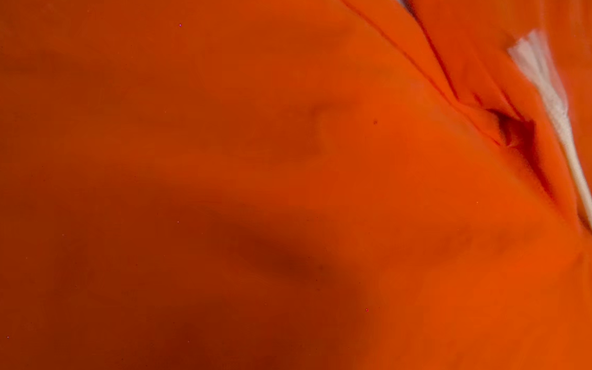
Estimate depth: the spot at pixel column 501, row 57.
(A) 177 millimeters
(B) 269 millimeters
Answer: A
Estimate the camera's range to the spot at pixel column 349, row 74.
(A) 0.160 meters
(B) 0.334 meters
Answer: A
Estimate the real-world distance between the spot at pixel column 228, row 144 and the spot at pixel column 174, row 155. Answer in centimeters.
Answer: 1.8 centimeters.
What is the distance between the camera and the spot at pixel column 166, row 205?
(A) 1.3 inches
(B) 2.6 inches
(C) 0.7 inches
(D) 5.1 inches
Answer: D
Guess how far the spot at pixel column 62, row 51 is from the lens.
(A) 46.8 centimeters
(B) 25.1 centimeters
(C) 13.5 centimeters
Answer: C
